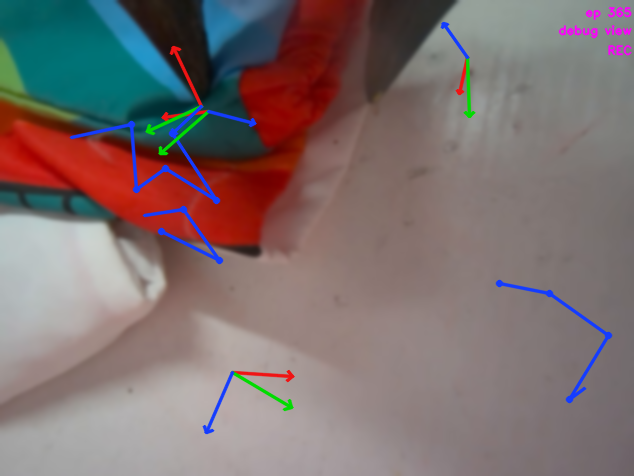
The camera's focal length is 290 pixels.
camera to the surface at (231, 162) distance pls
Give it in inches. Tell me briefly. Approximately 3.4 inches.
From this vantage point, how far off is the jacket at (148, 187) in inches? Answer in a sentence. It's about 3.1 inches away.
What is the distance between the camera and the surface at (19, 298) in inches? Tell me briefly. Maybe 3.6 inches.
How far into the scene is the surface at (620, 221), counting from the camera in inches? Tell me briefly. 3.4 inches.
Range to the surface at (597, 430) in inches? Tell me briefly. 3.1 inches.
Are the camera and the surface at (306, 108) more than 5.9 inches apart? No.
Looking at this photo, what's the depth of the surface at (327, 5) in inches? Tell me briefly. 3.3 inches or so.
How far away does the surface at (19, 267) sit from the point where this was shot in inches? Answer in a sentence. The depth is 3.6 inches.
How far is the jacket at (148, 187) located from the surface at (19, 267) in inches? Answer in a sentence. I'd say 2.4 inches.
